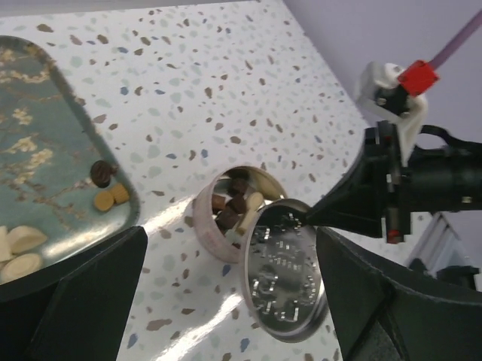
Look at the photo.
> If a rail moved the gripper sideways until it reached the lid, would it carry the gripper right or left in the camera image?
Right
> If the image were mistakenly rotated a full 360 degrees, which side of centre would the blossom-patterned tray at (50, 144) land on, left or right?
Left
